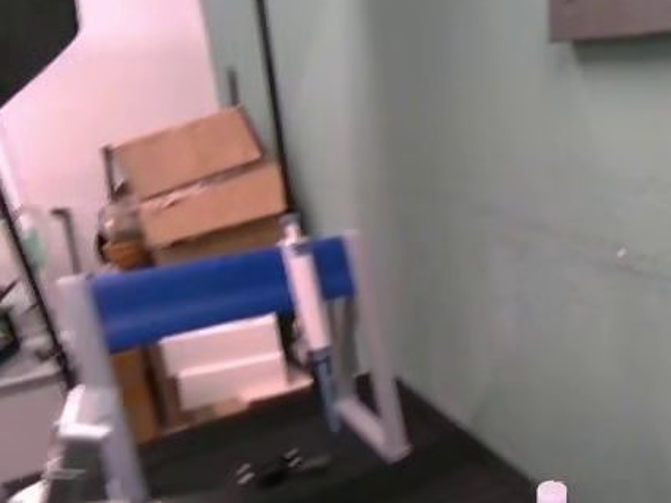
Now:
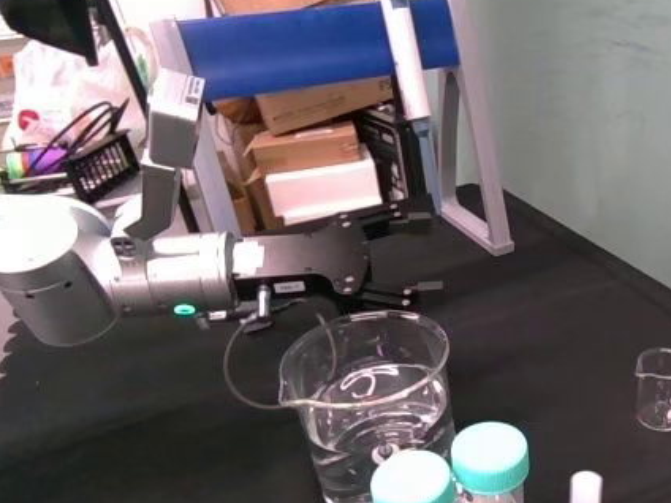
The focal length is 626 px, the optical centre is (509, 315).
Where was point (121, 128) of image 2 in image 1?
[4, 305]
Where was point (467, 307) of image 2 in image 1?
out of view
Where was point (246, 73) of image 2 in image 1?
[149, 320]
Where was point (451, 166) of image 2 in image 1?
[350, 368]
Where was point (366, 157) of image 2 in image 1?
[267, 318]
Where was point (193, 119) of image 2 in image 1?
[100, 437]
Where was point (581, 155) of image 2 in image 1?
[475, 329]
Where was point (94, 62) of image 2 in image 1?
out of view
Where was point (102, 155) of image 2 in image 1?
out of view
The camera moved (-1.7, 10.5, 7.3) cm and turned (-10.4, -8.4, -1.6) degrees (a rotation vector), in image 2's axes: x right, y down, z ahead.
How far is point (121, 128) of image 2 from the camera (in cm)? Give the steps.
In image 1: (4, 305)
Lens distortion: too large to triangulate
Estimated depth ~ 132.4 cm
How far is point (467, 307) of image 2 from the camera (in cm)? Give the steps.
In image 1: out of view, so can't triangulate
Estimated depth ~ 63.3 cm
